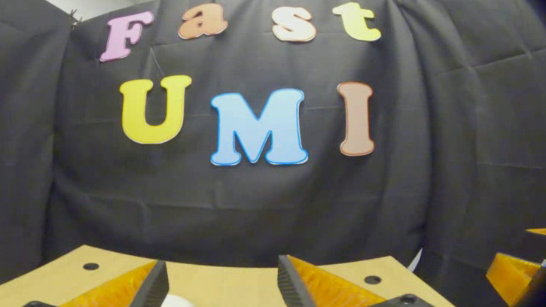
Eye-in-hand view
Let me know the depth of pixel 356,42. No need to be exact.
Measured from the camera, pixel 356,42 is 85 cm away.
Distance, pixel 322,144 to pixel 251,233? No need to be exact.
The straight-line distance between pixel 322,144 and pixel 251,233 is 45 cm.
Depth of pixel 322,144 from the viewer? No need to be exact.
From the lens, pixel 322,144 is about 86 cm away.
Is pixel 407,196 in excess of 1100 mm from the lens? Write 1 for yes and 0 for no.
0
